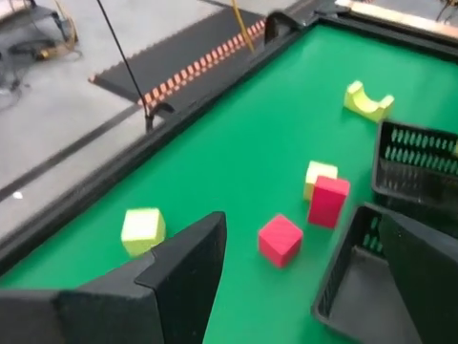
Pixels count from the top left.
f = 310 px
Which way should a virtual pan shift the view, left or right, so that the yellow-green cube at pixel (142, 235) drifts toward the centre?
left

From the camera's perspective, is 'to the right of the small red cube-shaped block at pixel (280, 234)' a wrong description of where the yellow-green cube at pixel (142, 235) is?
yes

